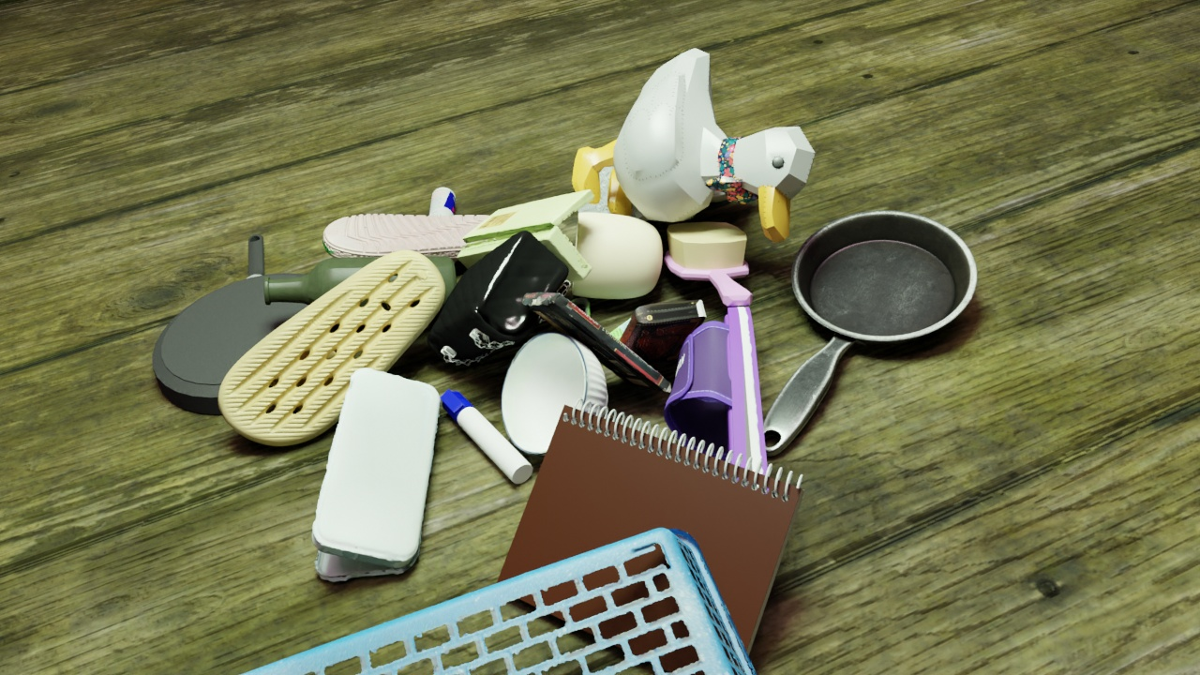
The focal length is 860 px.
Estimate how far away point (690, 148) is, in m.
0.894
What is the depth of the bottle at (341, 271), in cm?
97.4
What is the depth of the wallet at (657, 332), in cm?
85.5
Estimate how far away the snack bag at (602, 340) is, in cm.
83.3
